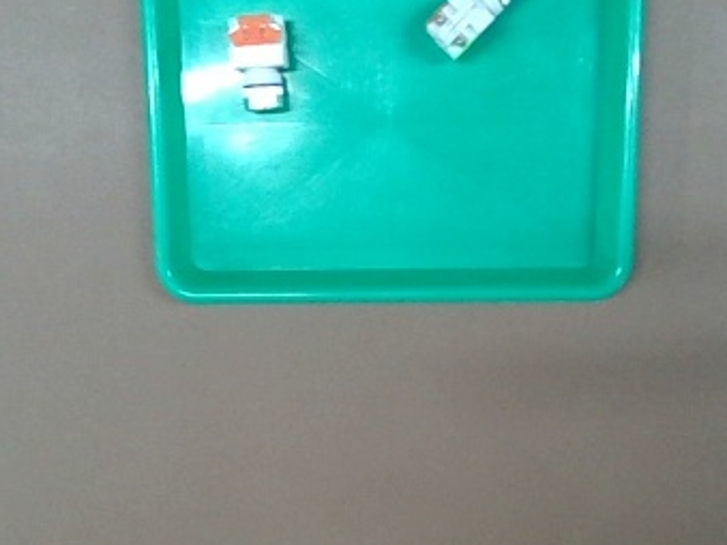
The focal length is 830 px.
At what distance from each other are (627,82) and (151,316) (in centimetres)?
37.8

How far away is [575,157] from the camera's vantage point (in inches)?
23.37

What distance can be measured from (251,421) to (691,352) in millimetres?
333

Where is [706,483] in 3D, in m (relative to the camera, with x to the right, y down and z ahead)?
(0.262, 0.161, 0.625)

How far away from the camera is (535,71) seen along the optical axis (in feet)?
1.93

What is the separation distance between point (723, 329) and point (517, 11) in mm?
274

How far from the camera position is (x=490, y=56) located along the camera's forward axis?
23.13 inches

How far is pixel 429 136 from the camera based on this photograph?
1.958 feet

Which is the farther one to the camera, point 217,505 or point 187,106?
point 217,505

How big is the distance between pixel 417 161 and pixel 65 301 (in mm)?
281

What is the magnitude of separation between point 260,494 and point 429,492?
0.430 ft

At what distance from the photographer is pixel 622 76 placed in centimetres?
56.9

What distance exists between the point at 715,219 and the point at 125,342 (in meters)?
0.44

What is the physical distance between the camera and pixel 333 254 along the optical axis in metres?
0.61

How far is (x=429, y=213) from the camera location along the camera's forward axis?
60.4cm

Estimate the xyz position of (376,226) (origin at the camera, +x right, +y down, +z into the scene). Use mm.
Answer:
(9, -33, 607)

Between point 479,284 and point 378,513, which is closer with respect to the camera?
point 479,284

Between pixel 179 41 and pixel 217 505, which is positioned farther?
pixel 217 505

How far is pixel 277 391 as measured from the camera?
62.6 cm

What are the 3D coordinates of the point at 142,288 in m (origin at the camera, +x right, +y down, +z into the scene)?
(-0.164, 0.012, 0.619)

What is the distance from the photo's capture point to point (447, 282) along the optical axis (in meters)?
0.60
